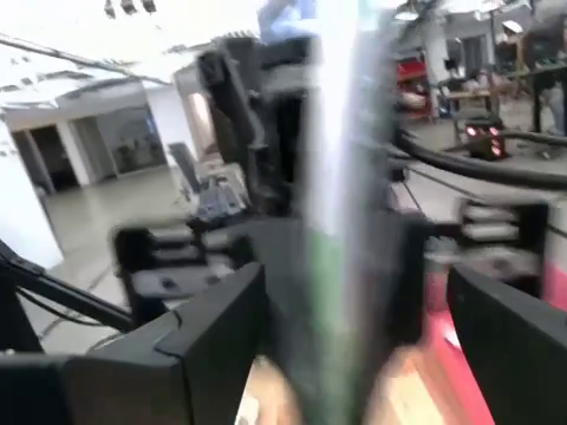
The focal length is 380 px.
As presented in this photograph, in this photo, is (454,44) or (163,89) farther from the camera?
(163,89)

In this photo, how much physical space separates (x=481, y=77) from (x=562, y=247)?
116.66 inches

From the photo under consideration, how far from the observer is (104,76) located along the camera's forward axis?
526.0 centimetres

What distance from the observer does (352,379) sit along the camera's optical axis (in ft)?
0.300

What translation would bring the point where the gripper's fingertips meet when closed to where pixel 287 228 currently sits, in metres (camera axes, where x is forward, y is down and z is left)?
(0.039, -0.013, 0.019)

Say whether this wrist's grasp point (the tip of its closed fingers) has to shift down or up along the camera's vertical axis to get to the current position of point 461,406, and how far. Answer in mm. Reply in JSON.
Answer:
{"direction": "down", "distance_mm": 187}

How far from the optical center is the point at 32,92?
5158mm

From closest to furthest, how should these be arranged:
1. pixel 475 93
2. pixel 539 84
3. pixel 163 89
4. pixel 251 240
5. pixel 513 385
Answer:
pixel 513 385 < pixel 251 240 < pixel 539 84 < pixel 475 93 < pixel 163 89

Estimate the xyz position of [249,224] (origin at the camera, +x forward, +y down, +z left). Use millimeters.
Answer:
(153, 5, 13)

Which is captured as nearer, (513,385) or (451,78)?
(513,385)

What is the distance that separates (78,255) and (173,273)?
453.4 centimetres

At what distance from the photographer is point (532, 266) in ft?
0.502

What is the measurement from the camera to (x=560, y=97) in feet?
11.935

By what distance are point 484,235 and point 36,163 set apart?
20.859 feet

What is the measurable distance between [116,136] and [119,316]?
17.694 ft

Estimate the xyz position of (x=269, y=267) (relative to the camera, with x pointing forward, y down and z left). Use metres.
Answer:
(0.137, 0.019, 0.004)

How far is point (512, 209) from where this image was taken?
158 millimetres

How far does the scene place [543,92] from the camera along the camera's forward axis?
372.1 cm

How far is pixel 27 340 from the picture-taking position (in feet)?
1.766

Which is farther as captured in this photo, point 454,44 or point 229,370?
point 454,44

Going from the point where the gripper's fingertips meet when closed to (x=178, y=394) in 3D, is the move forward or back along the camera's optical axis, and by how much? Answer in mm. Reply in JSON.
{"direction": "back", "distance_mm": 48}

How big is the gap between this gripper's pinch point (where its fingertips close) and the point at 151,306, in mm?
111

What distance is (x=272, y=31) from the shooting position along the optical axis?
45.54 inches

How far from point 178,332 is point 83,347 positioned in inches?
105.96

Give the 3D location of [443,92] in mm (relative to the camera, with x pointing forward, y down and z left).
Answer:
(4752, -1540, -2057)

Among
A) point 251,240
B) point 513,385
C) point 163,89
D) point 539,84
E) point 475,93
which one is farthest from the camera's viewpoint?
point 163,89

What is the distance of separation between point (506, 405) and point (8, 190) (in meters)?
4.349
